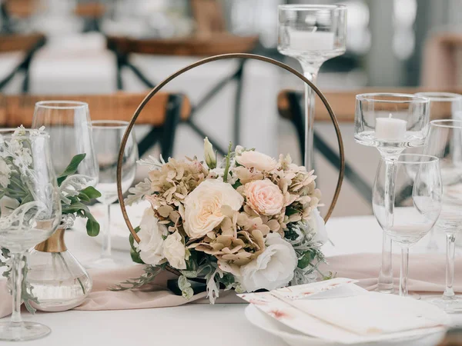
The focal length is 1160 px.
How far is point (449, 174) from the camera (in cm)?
159.7
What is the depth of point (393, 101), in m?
1.53
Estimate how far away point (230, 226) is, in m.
1.48
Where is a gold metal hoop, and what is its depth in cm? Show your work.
Location: (205, 62)
Opposite edges: (122, 139), (331, 108)
Apparent size = √((331 - 122)² + (139 - 108)²) = 211 px
Actual size ≈ 28.1 cm
Depth = focal length · actual size / apparent size = 1160 · 28.1 / 211 = 154.5 cm
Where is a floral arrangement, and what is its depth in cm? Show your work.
Location: (229, 222)
Opposite edges: (142, 221), (323, 224)
Apparent size = √((323 - 142)² + (224 - 221)²) = 181 px
Actual size ≈ 23.7 cm
Depth = focal length · actual size / apparent size = 1160 · 23.7 / 181 = 151.9 cm
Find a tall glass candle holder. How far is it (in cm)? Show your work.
Location: (391, 142)
Opposite edges: (385, 291), (391, 93)
Apparent size = √((391 - 385)² + (291 - 93)²) = 198 px
Actual size ≈ 26.3 cm
Depth = focal length · actual size / apparent size = 1160 · 26.3 / 198 = 154.1 cm
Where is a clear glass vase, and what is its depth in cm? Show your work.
Location: (57, 276)
Opposite edges: (47, 239), (66, 309)
Apparent size = √((66 - 47)² + (309 - 239)²) = 73 px
Actual size ≈ 9.4 cm
Depth = focal length · actual size / apparent size = 1160 · 9.4 / 73 = 149.4 cm
